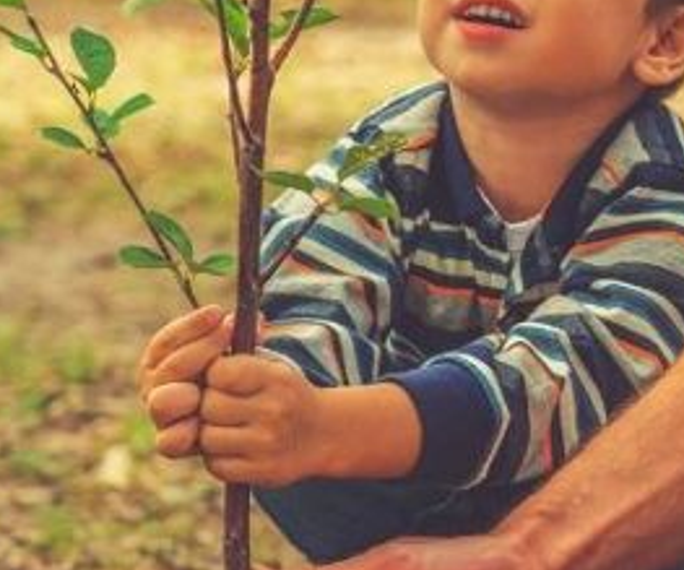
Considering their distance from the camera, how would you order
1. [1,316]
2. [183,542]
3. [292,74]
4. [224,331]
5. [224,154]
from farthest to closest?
[292,74] → [224,154] → [1,316] → [183,542] → [224,331]

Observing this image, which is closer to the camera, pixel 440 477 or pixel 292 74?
pixel 440 477

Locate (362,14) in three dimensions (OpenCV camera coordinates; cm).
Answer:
(10, -133, 1399)

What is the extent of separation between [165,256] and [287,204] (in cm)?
55

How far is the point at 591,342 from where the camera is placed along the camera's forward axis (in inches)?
115

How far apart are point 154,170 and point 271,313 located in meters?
6.01

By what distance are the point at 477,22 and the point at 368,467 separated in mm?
565

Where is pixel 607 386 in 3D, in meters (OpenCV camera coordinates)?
(0.27, 0.10, 2.94)

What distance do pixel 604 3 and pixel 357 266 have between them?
0.39 m

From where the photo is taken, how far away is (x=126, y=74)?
11702mm

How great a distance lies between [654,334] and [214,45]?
407 inches

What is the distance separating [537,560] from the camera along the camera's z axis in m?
2.77

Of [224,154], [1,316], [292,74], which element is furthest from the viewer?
[292,74]

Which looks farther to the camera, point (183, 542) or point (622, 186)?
point (183, 542)

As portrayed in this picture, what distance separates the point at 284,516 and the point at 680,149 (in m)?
0.58

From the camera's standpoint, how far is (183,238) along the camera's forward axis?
2519mm

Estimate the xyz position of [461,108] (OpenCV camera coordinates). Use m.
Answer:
(0.13, -0.19, 3.13)

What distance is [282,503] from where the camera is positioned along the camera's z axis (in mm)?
3053

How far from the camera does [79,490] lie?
5.20 metres

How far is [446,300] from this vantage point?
122 inches

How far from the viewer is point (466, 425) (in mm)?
2788

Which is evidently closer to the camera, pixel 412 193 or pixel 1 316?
pixel 412 193

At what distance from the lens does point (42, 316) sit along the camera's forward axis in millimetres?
6838
